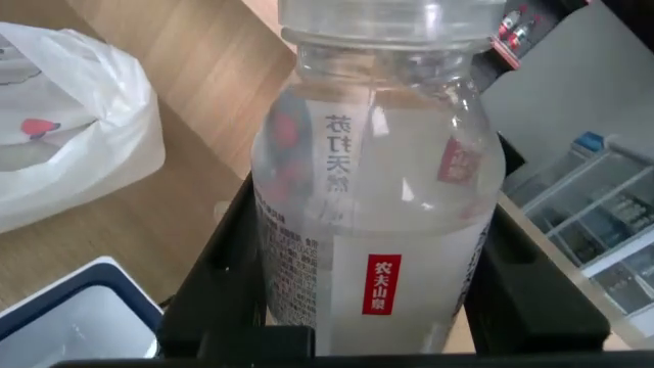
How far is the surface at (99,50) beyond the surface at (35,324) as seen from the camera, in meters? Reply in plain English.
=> Around 0.155 m, I think.
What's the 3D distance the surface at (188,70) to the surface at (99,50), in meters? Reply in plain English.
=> It's about 0.150 m.
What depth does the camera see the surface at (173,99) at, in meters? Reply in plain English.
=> Estimated at 0.507 m.
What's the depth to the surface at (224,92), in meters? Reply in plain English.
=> Approximately 0.479 m.
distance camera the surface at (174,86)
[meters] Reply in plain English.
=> Estimated at 0.500 m.
